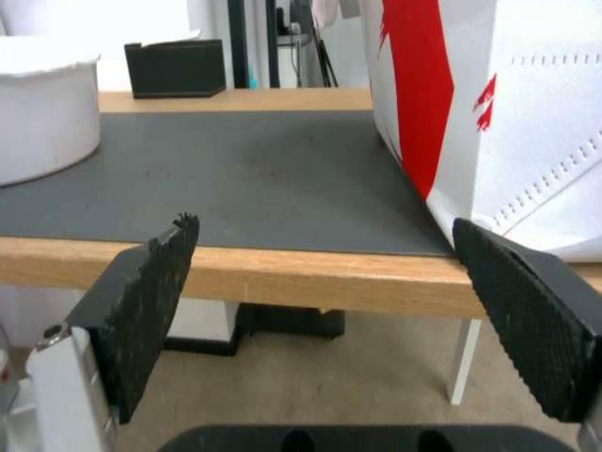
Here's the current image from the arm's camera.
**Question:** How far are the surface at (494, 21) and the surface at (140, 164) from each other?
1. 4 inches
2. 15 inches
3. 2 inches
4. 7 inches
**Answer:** 2

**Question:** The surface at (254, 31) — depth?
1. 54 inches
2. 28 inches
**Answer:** 1

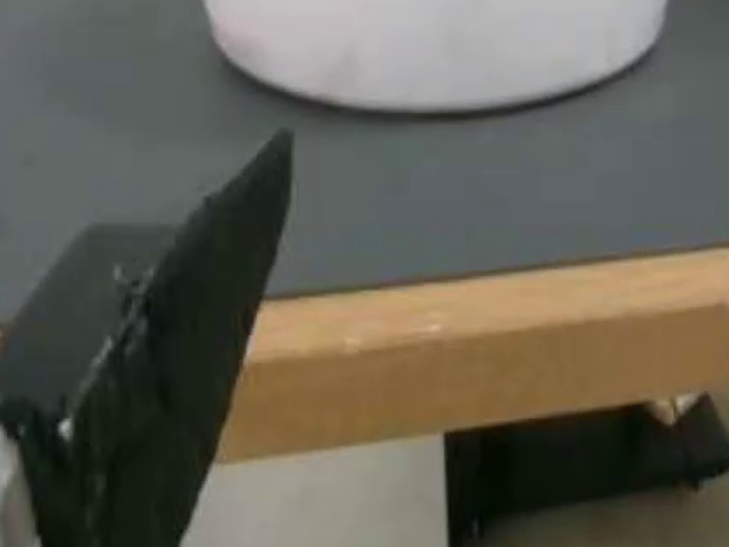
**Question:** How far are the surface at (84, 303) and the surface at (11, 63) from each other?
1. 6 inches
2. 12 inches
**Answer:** 2

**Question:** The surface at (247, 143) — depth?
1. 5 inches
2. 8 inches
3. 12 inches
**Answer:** 3

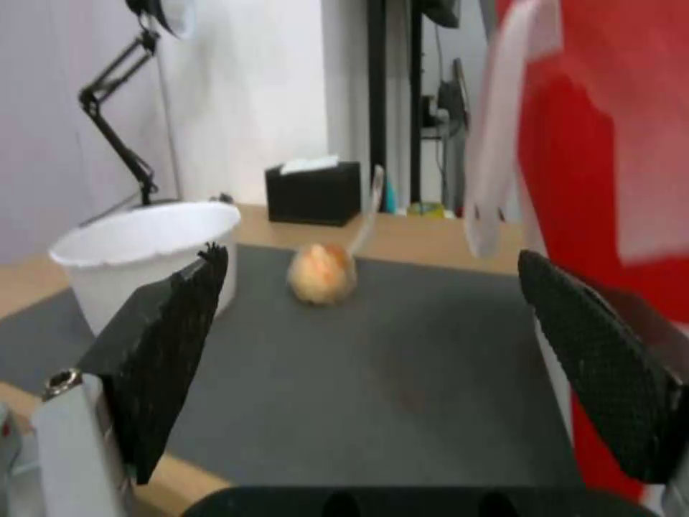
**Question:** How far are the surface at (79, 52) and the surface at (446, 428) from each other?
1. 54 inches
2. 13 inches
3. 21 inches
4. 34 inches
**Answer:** 1

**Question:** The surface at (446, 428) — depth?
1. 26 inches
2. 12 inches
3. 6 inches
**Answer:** 2

